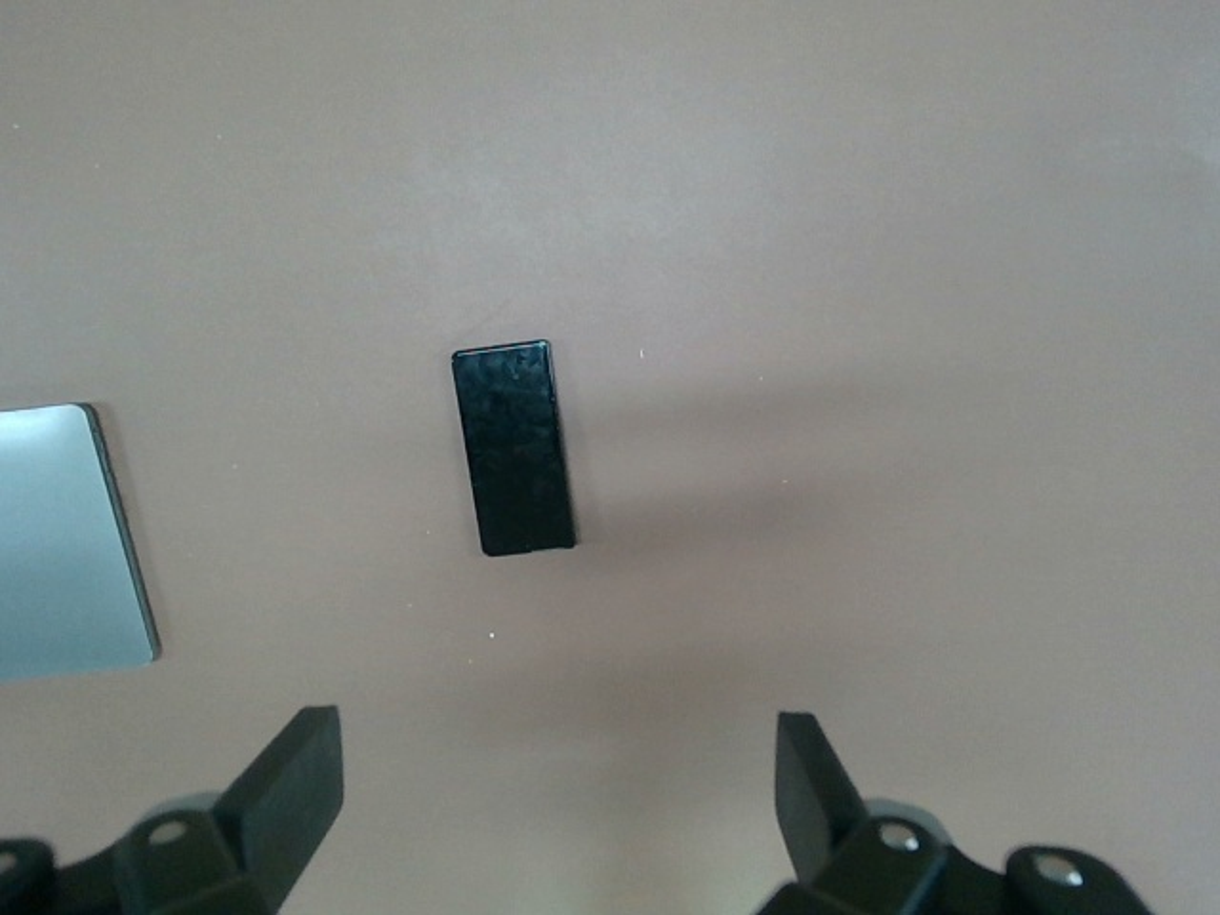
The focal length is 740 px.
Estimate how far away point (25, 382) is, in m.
0.547
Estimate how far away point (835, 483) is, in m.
0.561
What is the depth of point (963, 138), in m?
0.510
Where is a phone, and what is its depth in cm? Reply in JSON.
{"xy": [506, 382], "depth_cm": 54.4}
